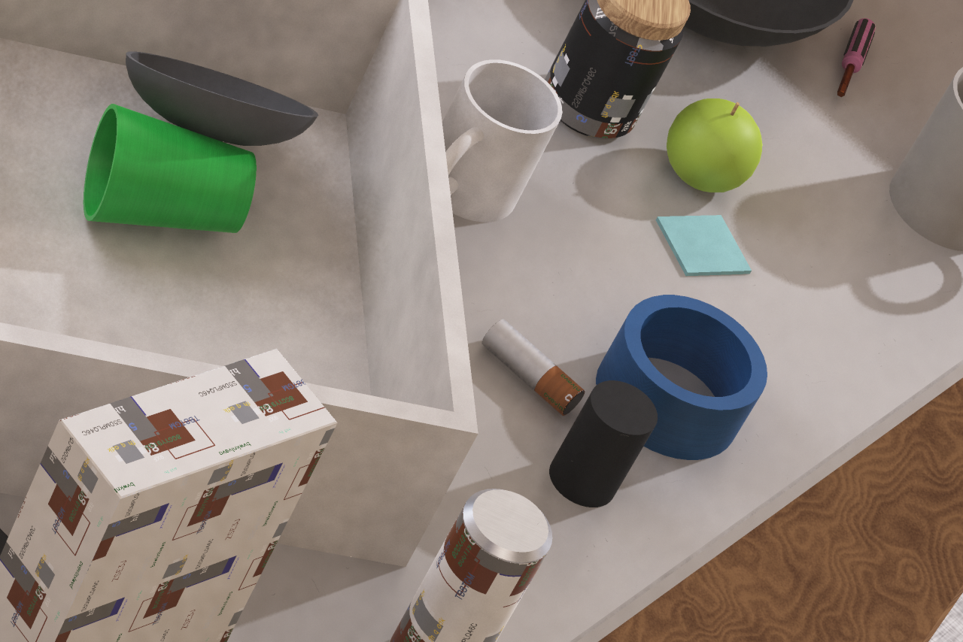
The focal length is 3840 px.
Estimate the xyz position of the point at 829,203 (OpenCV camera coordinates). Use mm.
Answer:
(240, -81, 2653)

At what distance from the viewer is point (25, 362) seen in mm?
2111

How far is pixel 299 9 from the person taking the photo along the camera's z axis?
2.46 metres

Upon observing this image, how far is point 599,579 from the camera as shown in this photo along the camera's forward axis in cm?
231.4

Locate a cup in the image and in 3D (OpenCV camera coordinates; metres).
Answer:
(165, 176), at (-0.191, -0.088, 2.328)

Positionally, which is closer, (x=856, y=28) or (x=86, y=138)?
(x=86, y=138)

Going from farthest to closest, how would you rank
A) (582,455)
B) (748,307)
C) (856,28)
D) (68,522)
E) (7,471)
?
(856,28), (748,307), (582,455), (7,471), (68,522)

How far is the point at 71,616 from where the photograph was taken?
1.98m

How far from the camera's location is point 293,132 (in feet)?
7.78

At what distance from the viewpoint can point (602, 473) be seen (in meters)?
2.33

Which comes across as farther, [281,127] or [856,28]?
[856,28]

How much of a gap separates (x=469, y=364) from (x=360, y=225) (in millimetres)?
245

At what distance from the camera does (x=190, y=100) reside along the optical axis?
2336mm

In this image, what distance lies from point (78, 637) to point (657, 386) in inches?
20.02

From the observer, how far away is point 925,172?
2645mm

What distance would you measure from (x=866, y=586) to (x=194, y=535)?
133.7 centimetres

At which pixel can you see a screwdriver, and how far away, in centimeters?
[856,51], 276.2 centimeters

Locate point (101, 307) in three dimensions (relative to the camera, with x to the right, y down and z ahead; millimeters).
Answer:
(-229, -8, 2315)

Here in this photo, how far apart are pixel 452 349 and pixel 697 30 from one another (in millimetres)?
547
